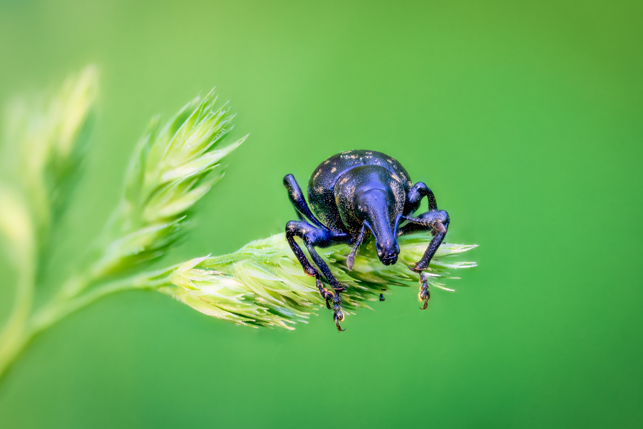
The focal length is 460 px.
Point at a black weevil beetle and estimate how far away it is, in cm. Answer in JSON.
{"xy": [360, 214], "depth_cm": 3.0}
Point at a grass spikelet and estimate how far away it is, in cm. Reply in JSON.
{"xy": [286, 283], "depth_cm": 2.8}
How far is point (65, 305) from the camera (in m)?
0.038
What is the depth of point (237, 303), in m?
0.027
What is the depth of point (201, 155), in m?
0.031
